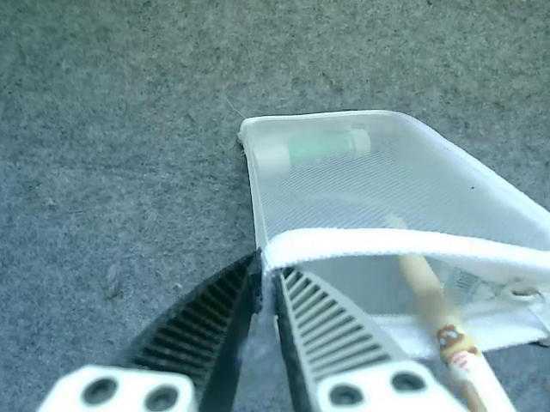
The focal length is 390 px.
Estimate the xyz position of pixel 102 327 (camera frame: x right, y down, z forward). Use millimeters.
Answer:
(-129, 92, 294)

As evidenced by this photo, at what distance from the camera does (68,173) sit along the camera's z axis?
0.997 feet

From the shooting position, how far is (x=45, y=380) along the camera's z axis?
0.291m

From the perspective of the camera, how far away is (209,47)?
0.313 m

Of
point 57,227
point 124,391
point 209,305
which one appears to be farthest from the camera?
point 57,227

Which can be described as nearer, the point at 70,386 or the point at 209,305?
the point at 70,386

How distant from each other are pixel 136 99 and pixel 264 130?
10.5 centimetres

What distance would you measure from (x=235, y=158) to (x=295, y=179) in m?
0.050

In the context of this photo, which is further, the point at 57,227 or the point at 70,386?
the point at 57,227

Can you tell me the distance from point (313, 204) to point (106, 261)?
163 mm

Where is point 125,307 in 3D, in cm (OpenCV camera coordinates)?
(-11.2, 7.7, 29.5)

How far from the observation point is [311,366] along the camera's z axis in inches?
3.38

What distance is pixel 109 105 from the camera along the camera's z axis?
0.309m

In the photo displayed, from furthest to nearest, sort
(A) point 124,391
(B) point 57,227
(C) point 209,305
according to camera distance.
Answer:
(B) point 57,227
(C) point 209,305
(A) point 124,391

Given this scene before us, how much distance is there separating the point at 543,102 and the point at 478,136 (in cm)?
6.1

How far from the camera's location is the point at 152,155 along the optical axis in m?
0.305

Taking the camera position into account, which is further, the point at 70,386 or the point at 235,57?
the point at 235,57

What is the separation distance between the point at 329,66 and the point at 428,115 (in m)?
0.087

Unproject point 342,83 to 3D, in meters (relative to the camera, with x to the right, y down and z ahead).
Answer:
(0.054, -0.097, 0.310)

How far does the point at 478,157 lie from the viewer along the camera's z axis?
0.306 meters

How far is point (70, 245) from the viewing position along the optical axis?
0.299 metres

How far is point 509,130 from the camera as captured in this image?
0.307 m

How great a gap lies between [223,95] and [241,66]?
0.027 m
